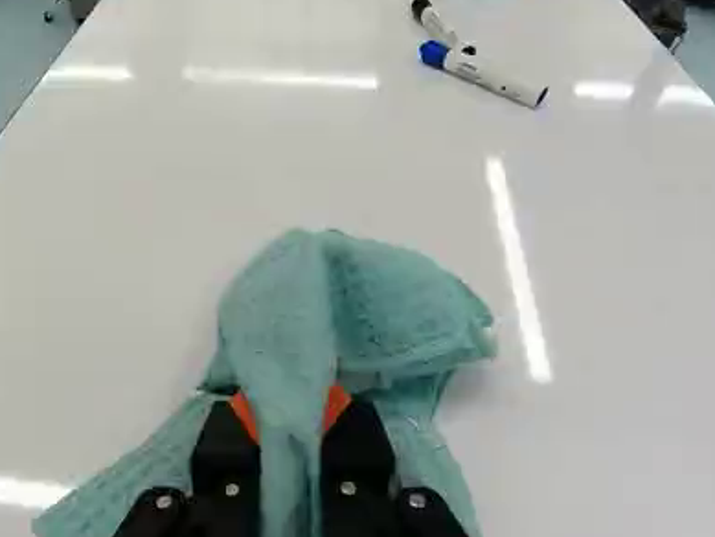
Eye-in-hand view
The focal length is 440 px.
<question>What's the z-distance of the green towel at (390, 308) from the camera? Tell me briefly.</question>
<answer>About 19.6 cm.</answer>
<question>Tell me the depth offset from the spot at (508, 214) to the spot at (344, 6). Tell me briefly.</question>
<answer>Roughly 19.9 cm farther from the camera.</answer>
<question>Based on this photo, what's the distance between the green towel at (390, 308) and the spot at (557, 153)? Tell me briefly.</question>
<answer>I get 24.2 cm.</answer>
<question>What is the true 3D distance from the spot at (508, 214) to the spot at (250, 219)? Tell me briefly.</question>
<answer>The distance is about 17.1 cm.</answer>
<question>In this picture, how far from the camera is the spot at (557, 153)? Tell me briefly.</question>
<answer>The spot at (557, 153) sits about 37.0 cm away.</answer>
<question>Which object, the spot at (410, 528) or the spot at (250, 219), has more distance to the camera? Tell me briefly.</question>
<answer>The spot at (250, 219), it's more distant.</answer>
<question>Q: distance between the spot at (344, 6) and the spot at (410, 528)? Tell me briefly.</question>
<answer>Somewhere around 53.8 cm.</answer>
<question>What's the camera's distance to the spot at (247, 177)? Tell me briefly.</question>
<answer>Around 31.4 cm.</answer>
